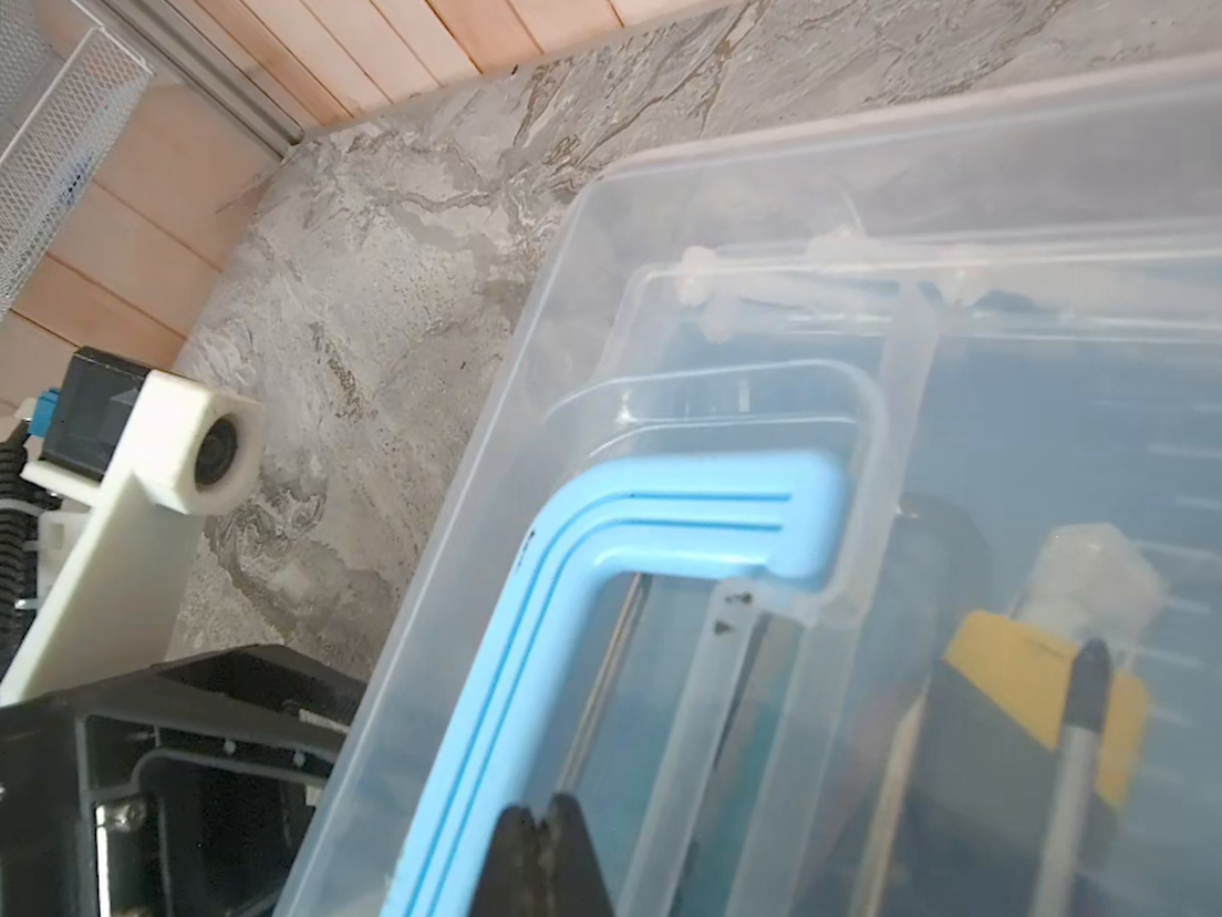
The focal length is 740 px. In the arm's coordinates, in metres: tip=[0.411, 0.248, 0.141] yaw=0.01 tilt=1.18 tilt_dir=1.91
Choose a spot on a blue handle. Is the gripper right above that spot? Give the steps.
Blue handle: at (737, 514)
Where the gripper would land: (859, 897)
Error right in the image ≈ 0.032 m, ignoring height (the point only appears left of the landing spot because of the viewpoint)
Error up in the image ≈ 0.038 m
Image right, in the arm's axes = (cos(yaw), sin(yaw)) = (cos(0.01), sin(0.01)) = (1.000, 0.010)
Image up, in the arm's axes = (-sin(yaw), cos(yaw)) = (-0.010, 1.000)
Move = error right · image right + error up · image up = 0.032 · (1.000, 0.010) + 0.038 · (-0.010, 1.000) = (0.032, 0.038) m
New position = tip + move = (0.411, 0.248) + (0.032, 0.038) = (0.443, 0.286) m
Length of the move = √(0.032² + 0.038²) = 0.050 m
Lined up (within 0.02 m)? 0.050 ≥ 0.02, so no
